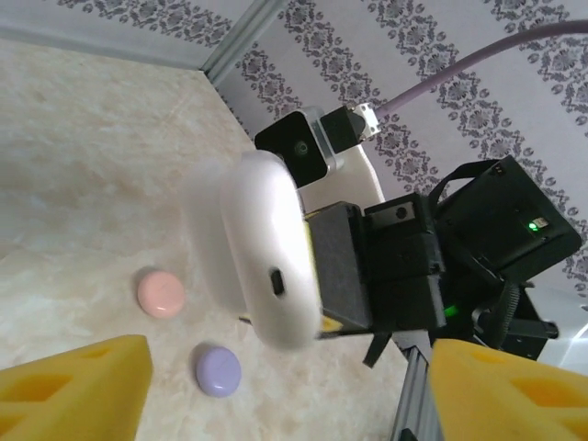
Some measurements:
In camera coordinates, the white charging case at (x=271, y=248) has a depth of 3.8 in.
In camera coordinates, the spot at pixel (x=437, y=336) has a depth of 10.0 in.
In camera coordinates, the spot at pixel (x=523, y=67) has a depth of 21.9 in.
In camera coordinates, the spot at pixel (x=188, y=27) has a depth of 25.2 in.
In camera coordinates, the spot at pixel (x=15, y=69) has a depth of 15.8 in.
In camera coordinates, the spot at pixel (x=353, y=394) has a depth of 20.4 in.
